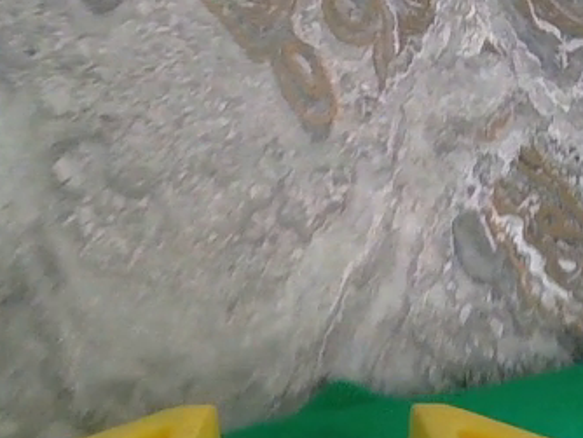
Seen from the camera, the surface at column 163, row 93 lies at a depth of 0.113 meters.
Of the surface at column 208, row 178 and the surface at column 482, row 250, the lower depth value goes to the surface at column 208, row 178.
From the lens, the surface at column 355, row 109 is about 0.129 meters away.
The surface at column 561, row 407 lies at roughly 0.124 meters from the camera.
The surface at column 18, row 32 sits 0.104 meters from the camera.
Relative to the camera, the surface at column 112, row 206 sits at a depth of 0.107 meters.
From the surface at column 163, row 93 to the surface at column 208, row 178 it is 0.016 meters.
